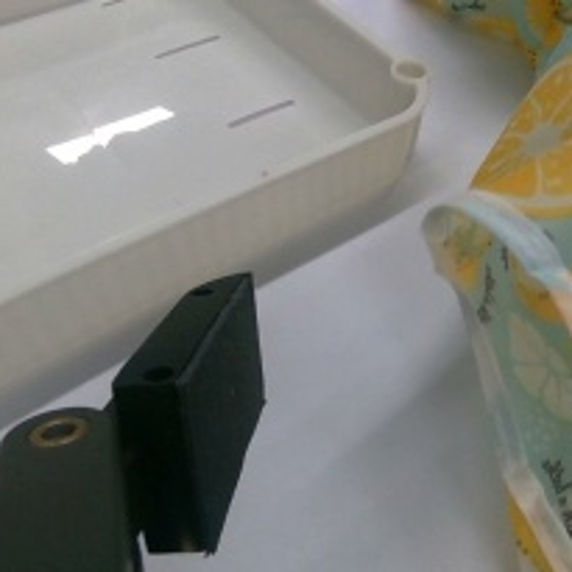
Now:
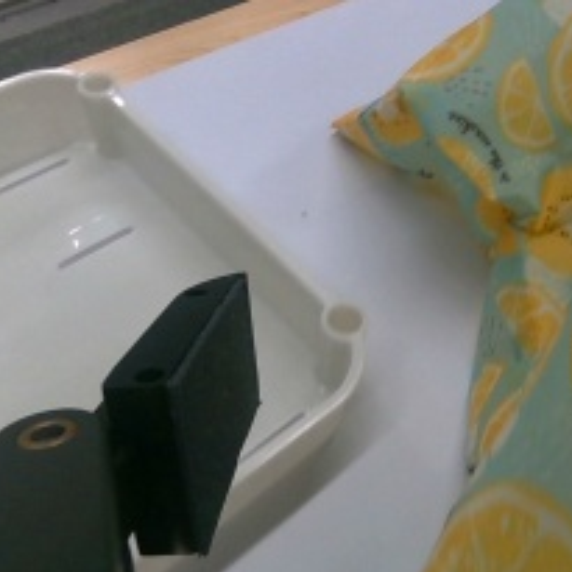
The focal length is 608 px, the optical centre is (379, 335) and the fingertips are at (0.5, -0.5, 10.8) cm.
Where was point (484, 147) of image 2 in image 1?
out of view
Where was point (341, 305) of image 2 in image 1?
[408, 61]
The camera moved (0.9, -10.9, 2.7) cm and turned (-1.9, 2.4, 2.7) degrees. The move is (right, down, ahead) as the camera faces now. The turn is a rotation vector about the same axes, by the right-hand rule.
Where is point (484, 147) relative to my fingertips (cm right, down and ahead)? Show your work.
Match in image 1: out of view, so can't triangulate
Estimated depth ≈ 22.9 cm
Right of the camera = (x - centre x) × depth / focal length = (484 - 379) × 22.9 / 608 = 4.0 cm
Down from the camera = (y - centre y) × depth / focal length = (147 - 335) × 22.9 / 608 = -7.1 cm
Offset = (right, down, depth) - fingertips = (4.0, -7.1, 22.9) - (0.5, -0.5, 10.8) = (3.5, -6.6, 12.1) cm
If I closed now, would that point be between the fingertips? no
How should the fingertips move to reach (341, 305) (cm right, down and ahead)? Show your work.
Match in image 1: (408, 61)
Lens distortion: small
With the camera's turn undone = (408, 61) rotated by (1.9, -2.4, -2.7) degrees = (369, 36)
Disparity in y = 36 - 305 = -269 px
Pixels from centre = 36 - 335 = -299 px
Depth = (focal length × move down - pixels from centre × move ahead) / disparity = (608 × (-10.9) - (-299) × 2.7) / (-269) = (-6627.2 - (-807.3)) / (-269) = -5819.9 / (-269) = 21.6 cm
Right of the camera = (x - centre x) × depth / focal length = (341 - 379) × 21.6 / 608 = -1.4 cm
Down from the camera = (y - centre y) × depth / focal length = (305 - 335) × 21.6 / 608 = -1.1 cm
Offset = (right, down, depth) - fingertips = (-1.4, -1.1, 21.6) - (0.5, -0.5, 10.8) = (-1.9, -0.6, 10.8) cm
If I closed now, would that point be between the fingertips? no
